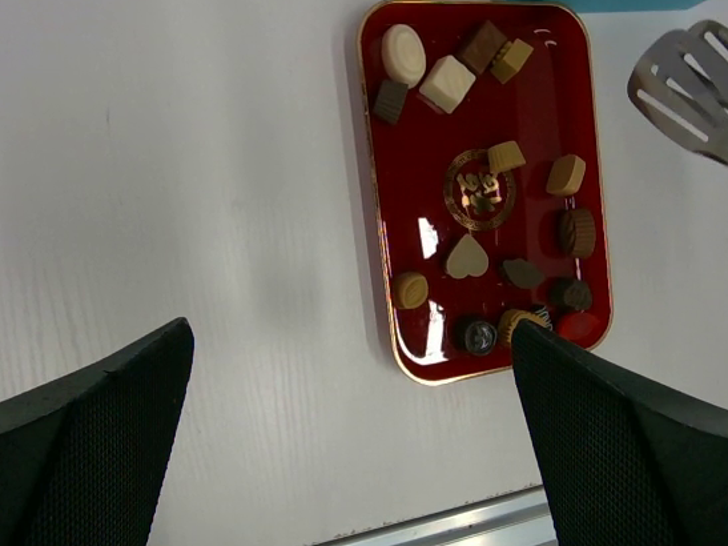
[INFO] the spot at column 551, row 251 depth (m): 0.367
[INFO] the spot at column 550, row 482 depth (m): 0.122
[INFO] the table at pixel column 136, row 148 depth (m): 0.290
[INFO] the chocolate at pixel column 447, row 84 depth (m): 0.326
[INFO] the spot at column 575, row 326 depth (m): 0.363
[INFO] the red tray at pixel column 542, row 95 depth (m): 0.362
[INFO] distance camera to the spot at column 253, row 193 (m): 0.310
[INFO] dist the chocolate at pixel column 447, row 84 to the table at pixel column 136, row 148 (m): 0.190
